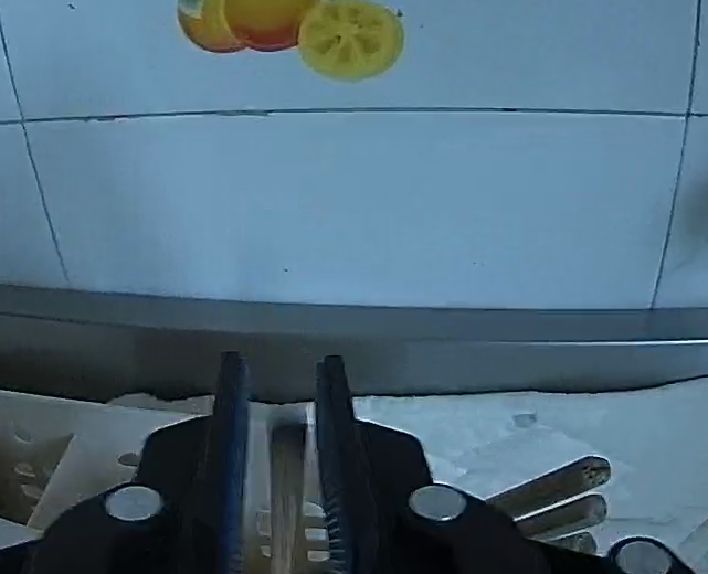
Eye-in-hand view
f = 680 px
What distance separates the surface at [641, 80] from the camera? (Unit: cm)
The depth is 27.2 centimeters.
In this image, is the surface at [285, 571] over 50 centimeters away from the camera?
no
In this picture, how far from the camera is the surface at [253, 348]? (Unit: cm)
I'd estimate 35.7 centimeters.
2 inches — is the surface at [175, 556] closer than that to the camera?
no
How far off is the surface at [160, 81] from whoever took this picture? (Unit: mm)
297 millimeters, roughly.
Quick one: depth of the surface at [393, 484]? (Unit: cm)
Roughly 9.1 centimeters from the viewpoint.
